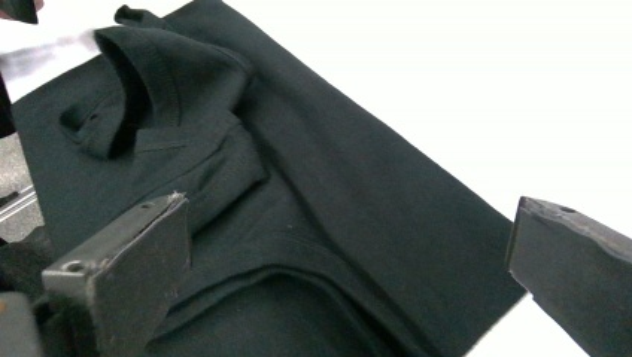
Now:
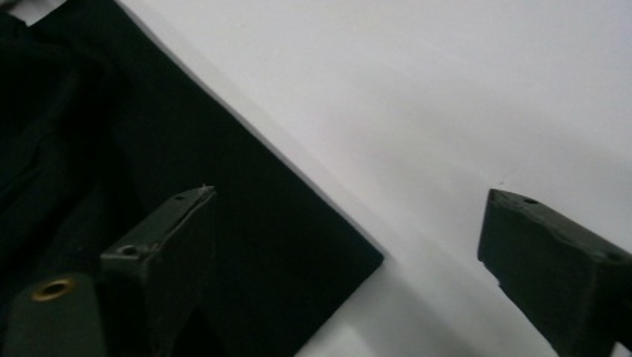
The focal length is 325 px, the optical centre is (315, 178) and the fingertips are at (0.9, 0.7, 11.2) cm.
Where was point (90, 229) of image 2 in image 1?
[286, 211]
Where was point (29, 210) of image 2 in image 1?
[223, 189]
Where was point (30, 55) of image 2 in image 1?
[209, 53]
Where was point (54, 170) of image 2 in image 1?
[245, 156]
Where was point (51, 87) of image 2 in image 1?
[219, 82]
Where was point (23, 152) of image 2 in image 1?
[210, 137]
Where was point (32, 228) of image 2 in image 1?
[225, 205]
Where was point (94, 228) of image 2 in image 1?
[290, 211]
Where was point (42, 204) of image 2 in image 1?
[235, 185]
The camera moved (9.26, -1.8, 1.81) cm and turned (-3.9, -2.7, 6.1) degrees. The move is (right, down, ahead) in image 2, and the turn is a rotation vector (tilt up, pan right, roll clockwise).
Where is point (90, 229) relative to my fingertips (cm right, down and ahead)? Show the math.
Match in image 1: (286, 211)
Lens distortion: small
Corrected for the turn = (286, 211) rotated by (3.9, 2.7, -6.1) degrees = (304, 191)
Shift in x = 304 - 90 = 214 px
Pixels from centre = 304 - 315 = -11 px
Depth = (focal length * move right - pixels from centre * move ahead) / shift = (325 * 9.26 - (-11) * 1.81) / 214 = (3009.5 - (-19.91)) / 214 = 3029.41 / 214 = 14.2 cm
Right of the camera ≈ -10.0 cm
Down from the camera ≈ 2.3 cm
Offset = (right, down, depth) - fingertips = (-10.0, 2.3, 14.2) - (0.9, 0.7, 11.2) = (-10.9, 1.6, 3.0) cm
Would the fingertips close on that exact spot? no
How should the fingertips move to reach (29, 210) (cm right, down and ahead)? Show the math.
Match in image 1: (223, 189)
Lens distortion: small
Corrected for the turn = (223, 189) rotated by (3.9, 2.7, -6.1) degrees = (240, 176)
Shift in x = 240 - 29 = 211 px
Pixels from centre = 240 - 315 = -75 px
Depth = (focal length * move right - pixels from centre * move ahead) / shift = (325 * 9.26 - (-75) * 1.81) / 211 = (3009.5 - (-135.75)) / 211 = 3145.25 / 211 = 14.9 cm
Right of the camera ≈ -13.3 cm
Down from the camera ≈ 1.5 cm
Offset = (right, down, depth) - fingertips = (-13.3, 1.5, 14.9) - (0.9, 0.7, 11.2) = (-14.2, 0.8, 3.7) cm
Would the fingertips close on that exact spot? no
